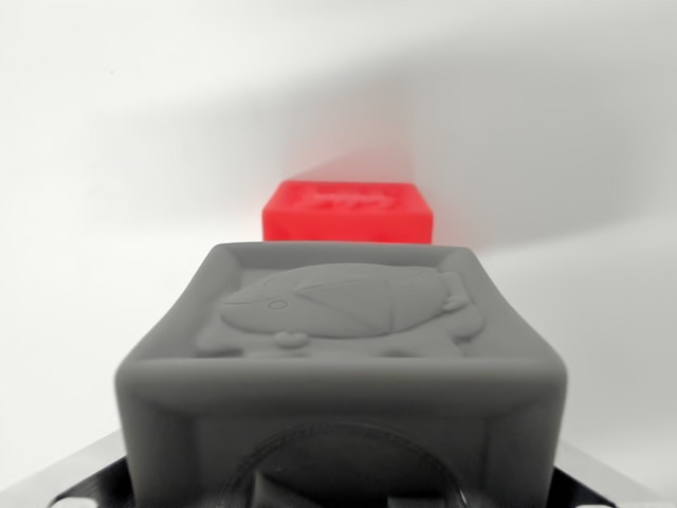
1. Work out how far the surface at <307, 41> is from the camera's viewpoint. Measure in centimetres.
About 20.2 cm from the camera.
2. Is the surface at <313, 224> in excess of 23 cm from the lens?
No.
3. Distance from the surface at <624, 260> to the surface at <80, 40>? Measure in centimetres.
About 23.3 cm apart.
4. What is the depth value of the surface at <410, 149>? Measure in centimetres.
Looks like 21.3 cm.
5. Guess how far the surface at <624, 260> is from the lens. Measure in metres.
Maybe 0.225 m.
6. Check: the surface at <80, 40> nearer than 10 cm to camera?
No.
